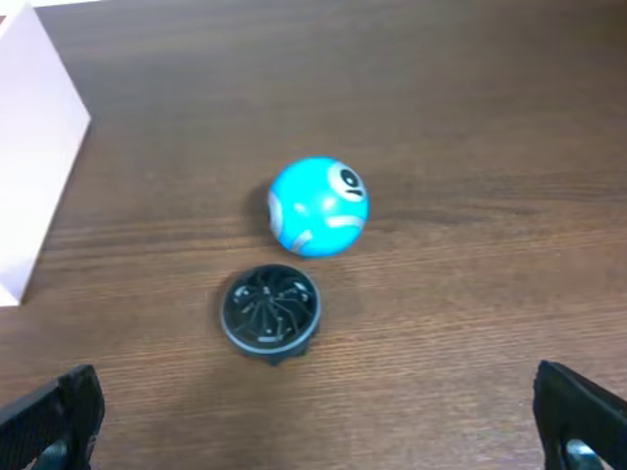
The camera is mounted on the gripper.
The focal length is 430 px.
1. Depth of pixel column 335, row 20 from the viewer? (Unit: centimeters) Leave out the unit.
47.6
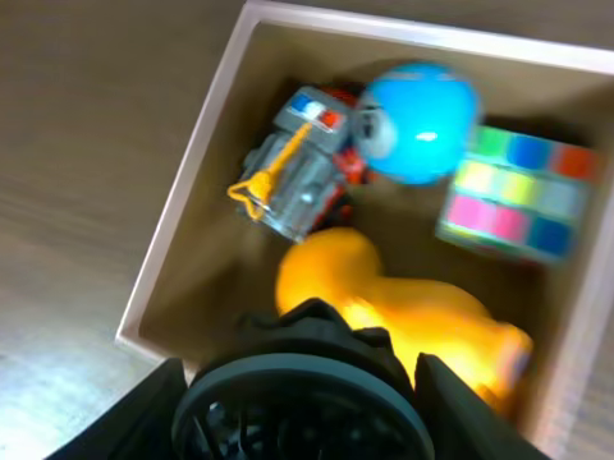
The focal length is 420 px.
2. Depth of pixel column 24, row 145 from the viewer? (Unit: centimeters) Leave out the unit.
37.3
